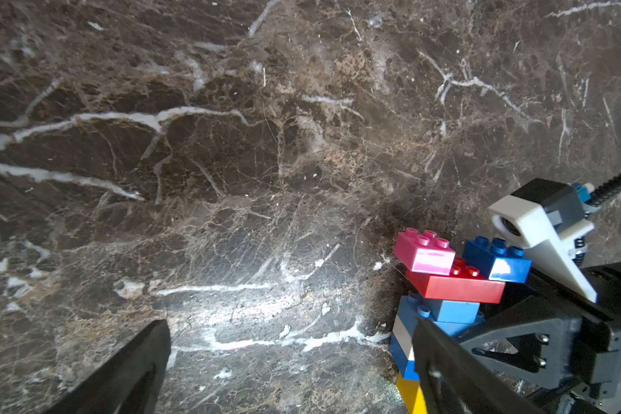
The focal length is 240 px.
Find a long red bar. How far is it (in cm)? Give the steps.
Position in the image: (455, 286)
Endpoints: (454, 300), (457, 258)
Apparent span = √((457 − 454)² + (300 − 258)²) = 42 px
Actual span ≈ 3.5 cm
Distance = focal length × actual span ÷ apparent span = 240 × 3.5 ÷ 42 = 20.0 cm
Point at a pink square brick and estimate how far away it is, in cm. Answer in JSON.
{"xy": [423, 251], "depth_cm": 18.3}
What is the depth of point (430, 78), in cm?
24.1
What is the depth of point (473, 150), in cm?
27.1
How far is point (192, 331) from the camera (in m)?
0.174
